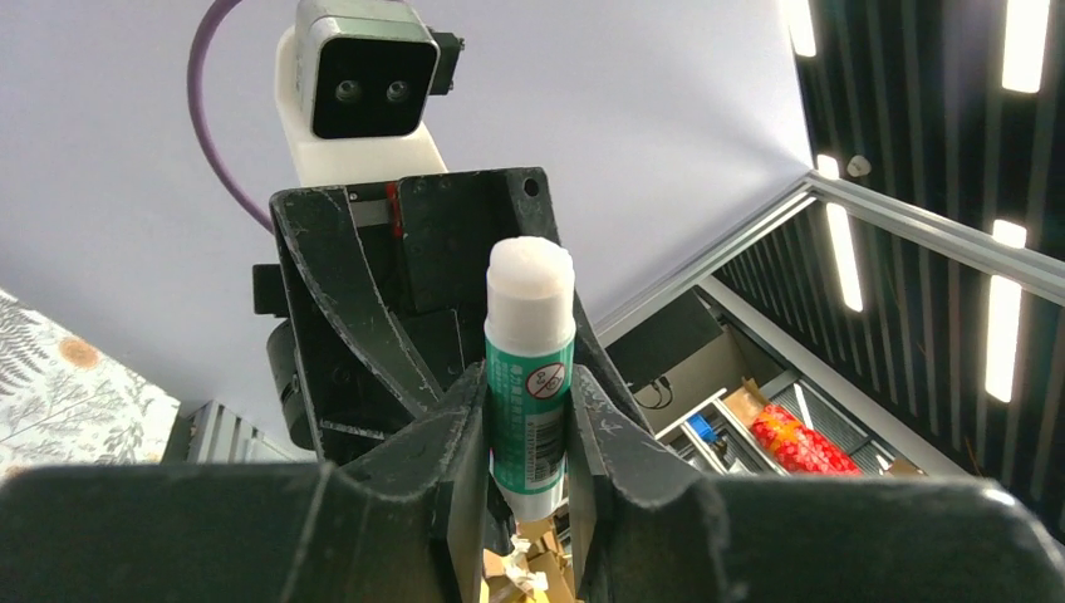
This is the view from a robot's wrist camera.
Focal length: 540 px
Let's figure out how wide the glue stick is.
Close to 1.8 cm.
Say the depth of the glue stick.
10.6 cm or so.
